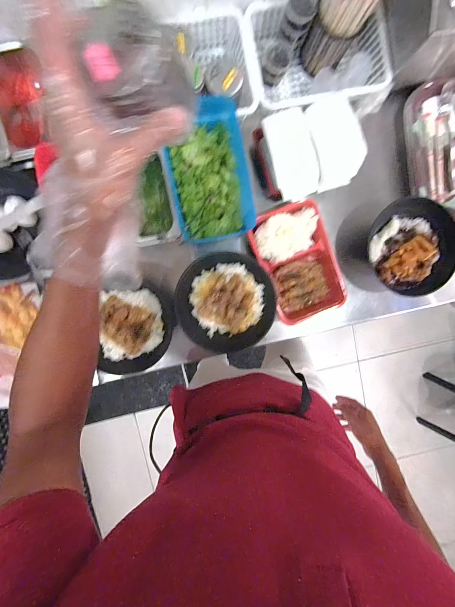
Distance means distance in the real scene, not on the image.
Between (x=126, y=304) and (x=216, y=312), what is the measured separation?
6.51 inches

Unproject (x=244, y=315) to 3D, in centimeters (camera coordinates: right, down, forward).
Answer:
(3.1, 2.3, 49.0)

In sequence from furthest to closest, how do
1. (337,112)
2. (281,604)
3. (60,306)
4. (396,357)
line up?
(396,357), (337,112), (281,604), (60,306)

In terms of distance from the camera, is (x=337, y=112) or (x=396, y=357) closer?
(x=337, y=112)

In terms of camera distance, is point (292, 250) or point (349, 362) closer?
point (292, 250)

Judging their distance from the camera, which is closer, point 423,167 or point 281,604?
point 281,604

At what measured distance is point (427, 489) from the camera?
64.63 inches

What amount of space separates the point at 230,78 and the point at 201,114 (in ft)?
0.236

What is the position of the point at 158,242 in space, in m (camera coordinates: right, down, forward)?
(-0.120, -0.106, 0.461)

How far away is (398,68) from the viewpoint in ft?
1.544

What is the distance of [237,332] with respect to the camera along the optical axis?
51.5 cm

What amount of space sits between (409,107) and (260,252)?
0.403 meters

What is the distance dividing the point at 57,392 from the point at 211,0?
625 millimetres

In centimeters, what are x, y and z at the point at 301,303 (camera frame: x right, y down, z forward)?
(15.5, 0.0, 55.4)

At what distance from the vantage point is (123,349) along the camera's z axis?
1.622ft

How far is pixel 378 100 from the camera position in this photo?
1.616 feet

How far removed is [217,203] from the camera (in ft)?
1.645

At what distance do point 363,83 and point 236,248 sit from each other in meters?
0.387

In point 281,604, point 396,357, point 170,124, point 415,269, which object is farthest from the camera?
point 396,357

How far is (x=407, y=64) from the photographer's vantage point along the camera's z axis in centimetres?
46.6

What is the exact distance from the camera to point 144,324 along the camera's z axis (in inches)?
19.22

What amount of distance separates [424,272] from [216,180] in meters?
0.431

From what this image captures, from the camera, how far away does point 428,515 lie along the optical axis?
1.627 m
